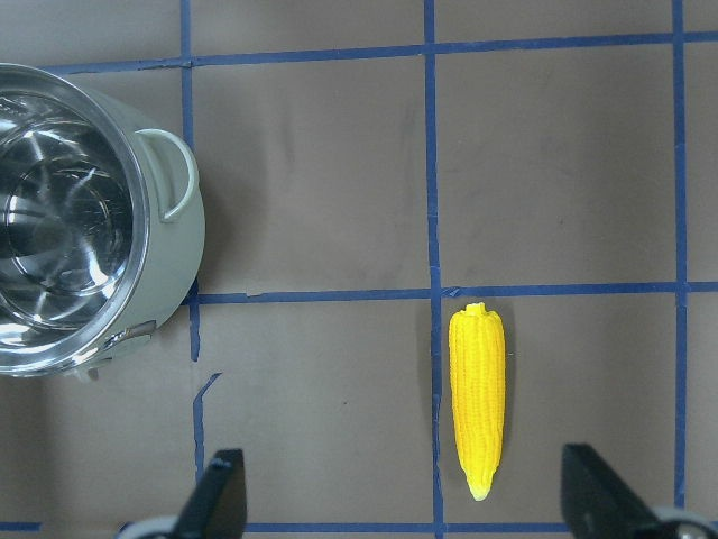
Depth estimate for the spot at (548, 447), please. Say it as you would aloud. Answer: fifty-two centimetres
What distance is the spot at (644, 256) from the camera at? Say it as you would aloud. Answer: fifty-one centimetres
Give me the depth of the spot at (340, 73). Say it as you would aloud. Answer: fifty-one centimetres
